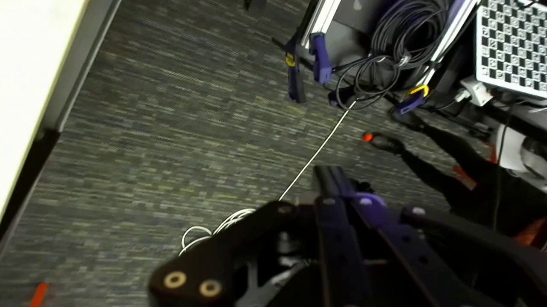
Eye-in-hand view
- distance camera to pixel (329, 118): 1.86 meters
- sensor-to-pixel (124, 165) distance: 1.60 meters
- pixel (504, 51) depth (from camera): 0.63 meters
- distance from camera to pixel (158, 108): 1.51 meters
- camera depth of pixel (227, 194): 1.91 meters
- pixel (281, 145) to pixel (124, 165) dist: 0.85 meters
- 3D dist pixel (504, 51) to pixel (134, 219): 1.80 meters
- depth reading for pixel (281, 145): 1.84 meters
